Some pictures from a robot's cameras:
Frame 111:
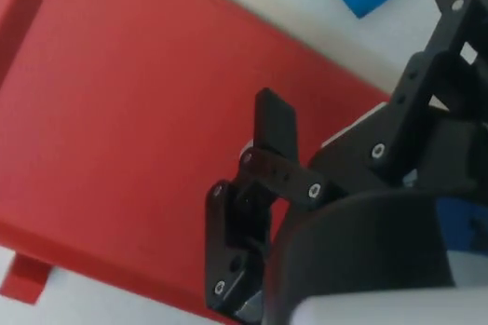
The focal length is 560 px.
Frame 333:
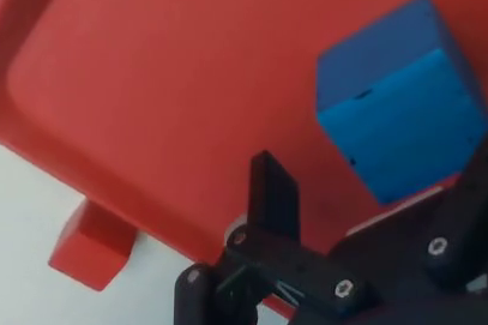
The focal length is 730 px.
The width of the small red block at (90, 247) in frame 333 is three centimetres.
